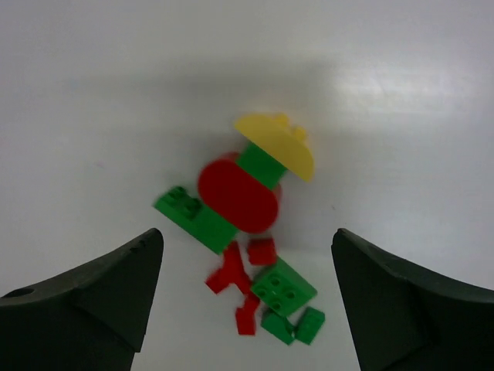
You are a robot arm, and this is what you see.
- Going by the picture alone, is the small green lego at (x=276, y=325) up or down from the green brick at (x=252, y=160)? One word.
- down
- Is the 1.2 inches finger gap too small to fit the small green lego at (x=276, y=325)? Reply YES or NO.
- NO
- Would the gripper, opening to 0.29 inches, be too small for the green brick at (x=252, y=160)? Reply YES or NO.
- YES
